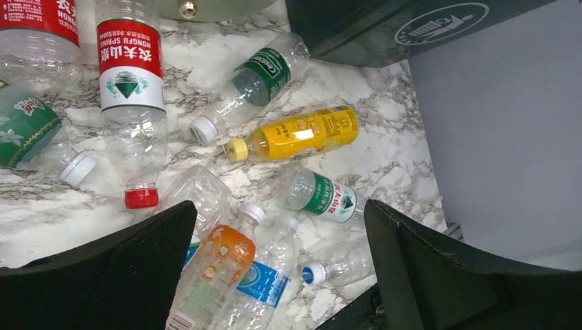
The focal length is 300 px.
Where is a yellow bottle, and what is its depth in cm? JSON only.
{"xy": [311, 133], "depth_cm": 43.9}
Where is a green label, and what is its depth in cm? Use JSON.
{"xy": [29, 119], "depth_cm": 24.2}
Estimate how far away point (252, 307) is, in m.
0.353
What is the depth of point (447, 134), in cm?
77.7
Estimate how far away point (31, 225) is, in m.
0.281
